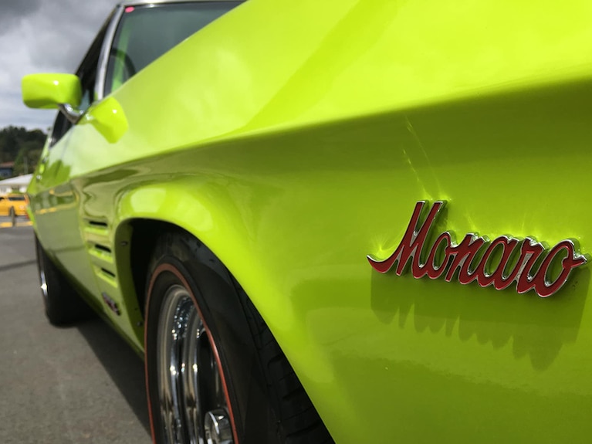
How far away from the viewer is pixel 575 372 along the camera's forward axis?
0.59 meters

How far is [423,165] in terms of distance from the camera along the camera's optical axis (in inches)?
27.2

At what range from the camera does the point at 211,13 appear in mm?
2511

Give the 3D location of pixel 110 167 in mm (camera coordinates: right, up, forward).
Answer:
(-581, 169, 1721)

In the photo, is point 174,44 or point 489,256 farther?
point 174,44

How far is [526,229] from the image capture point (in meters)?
0.61

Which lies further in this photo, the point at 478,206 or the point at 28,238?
the point at 28,238

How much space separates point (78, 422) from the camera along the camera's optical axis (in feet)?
7.89

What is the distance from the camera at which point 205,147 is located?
1117 millimetres

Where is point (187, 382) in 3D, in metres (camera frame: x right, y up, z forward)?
(-0.32, -0.47, 1.60)

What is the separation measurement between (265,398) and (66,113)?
1.83m

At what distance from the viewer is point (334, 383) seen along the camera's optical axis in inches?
35.0

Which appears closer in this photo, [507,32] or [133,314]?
[507,32]

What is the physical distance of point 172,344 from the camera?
159 cm

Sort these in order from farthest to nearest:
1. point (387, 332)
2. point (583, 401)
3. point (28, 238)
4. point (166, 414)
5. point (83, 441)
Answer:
point (28, 238) > point (83, 441) > point (166, 414) > point (387, 332) > point (583, 401)

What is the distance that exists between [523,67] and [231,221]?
0.62 m

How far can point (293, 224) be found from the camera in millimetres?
908

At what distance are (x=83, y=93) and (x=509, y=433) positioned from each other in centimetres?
341

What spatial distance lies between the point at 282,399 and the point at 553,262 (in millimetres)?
609

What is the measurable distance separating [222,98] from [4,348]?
3108mm

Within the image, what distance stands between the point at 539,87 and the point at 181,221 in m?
0.83

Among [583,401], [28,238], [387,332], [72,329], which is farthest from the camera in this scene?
[28,238]

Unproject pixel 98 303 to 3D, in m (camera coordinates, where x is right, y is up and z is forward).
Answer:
(-0.93, -0.39, 2.60)
